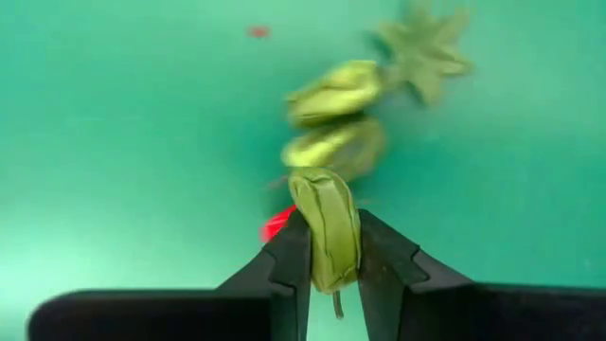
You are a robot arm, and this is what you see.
I'd like to know the width of the small green toy vegetable at (346, 90). (Unit: centimeters)
about 1.8 cm
What's the depth of the small green toy vegetable at (346, 90) in this frame (centimeters)?
about 11.8 cm
Can you estimate how long the small green toy vegetable at (346, 90) is (centimeters)?
about 4.0 cm
